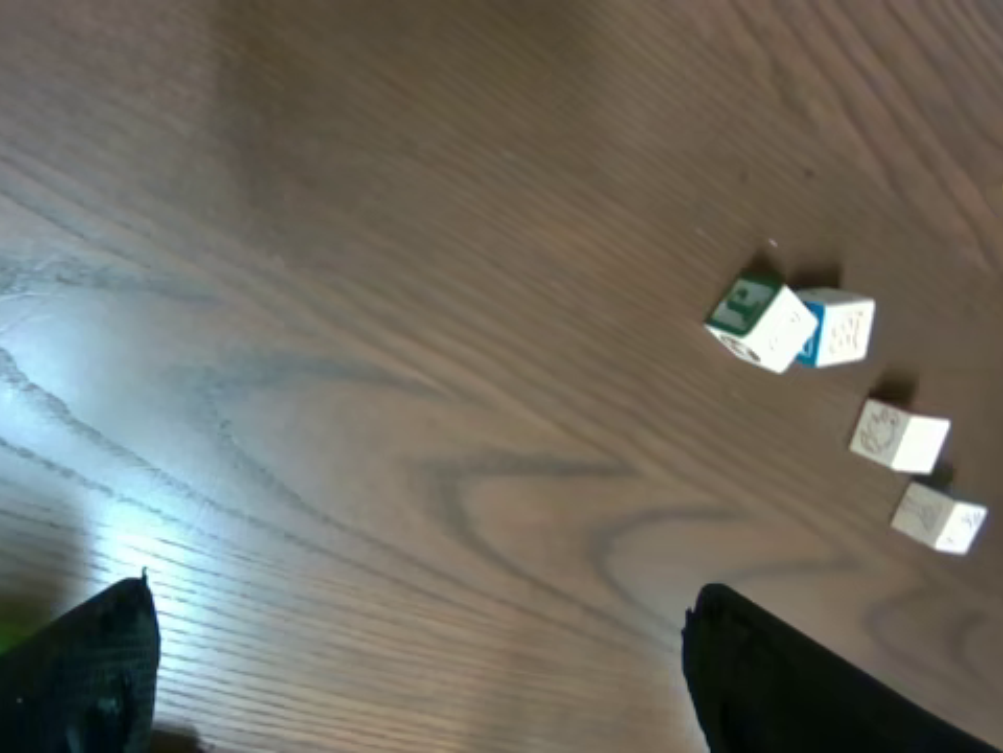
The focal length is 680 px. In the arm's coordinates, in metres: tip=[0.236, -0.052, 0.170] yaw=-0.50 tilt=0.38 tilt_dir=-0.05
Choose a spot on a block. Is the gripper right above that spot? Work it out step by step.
Block: pixel (899, 438)
Going straight down, the gripper lands at: (259, 334)
Offset right in the picture ≈ 0.321 m
Offset up in the picture ≈ -0.071 m
Picture right, in the arm's axes = (cos(yaw), sin(yaw)) = (cos(-0.50), sin(-0.50)) = (0.878, -0.479)
Picture up, in the arm's axes = (-sin(yaw), cos(yaw)) = (0.479, 0.878)
Move = offset right × picture right + offset up × picture up = 0.321 × (0.878, -0.479) + (-0.071) × (0.479, 0.878) = (0.248, -0.216) m
Goal = tip + move = (0.236, -0.052) + (0.248, -0.216) = (0.484, -0.268) m
Distance to move = √(0.248² + (-0.216)²) = 0.329 m
Lined up (within 0.02 m)? 0.329 ≥ 0.02, so no
